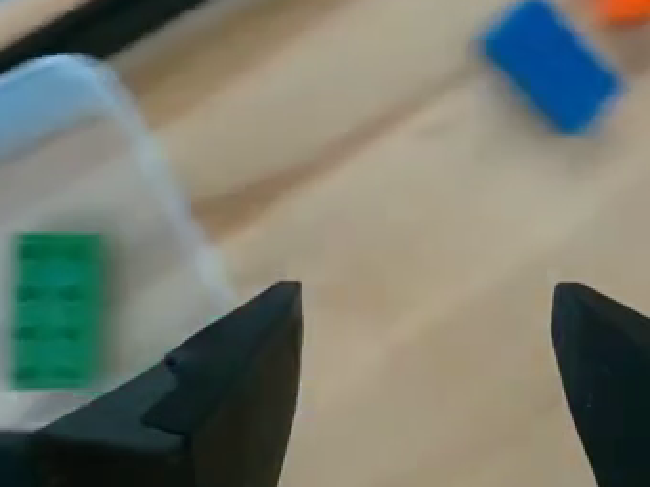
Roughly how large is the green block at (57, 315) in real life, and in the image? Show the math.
Actual span ≈ 6.1 cm
Edge pixels: (55, 386), (61, 233)
Apparent span = √((61 - 55)² + (386 - 233)²) = 153 px
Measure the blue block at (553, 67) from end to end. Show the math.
Actual span ≈ 6.3 cm
Edge pixels: (505, 16), (597, 113)
Apparent span = √((597 - 505)² + (113 - 16)²) = 134 px
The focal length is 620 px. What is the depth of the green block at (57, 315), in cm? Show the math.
Distance from the camera = focal length · actual span / apparent span = 620 · 6.1 / 153 = 24.7 cm
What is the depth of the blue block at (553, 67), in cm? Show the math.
Distance from the camera = focal length · actual span / apparent span = 620 · 6.3 / 134 = 29.1 cm
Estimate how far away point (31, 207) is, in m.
0.269
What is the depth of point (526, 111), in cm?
30.7
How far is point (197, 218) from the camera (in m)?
0.281
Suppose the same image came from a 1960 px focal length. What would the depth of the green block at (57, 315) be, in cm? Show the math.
Distance from the camera = focal length · actual span / apparent span = 1960 · 6.1 / 153 = 78.1 cm
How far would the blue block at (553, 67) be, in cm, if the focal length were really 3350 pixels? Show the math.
Distance from the camera = focal length · actual span / apparent span = 3350 · 6.3 / 134 = 157.5 cm
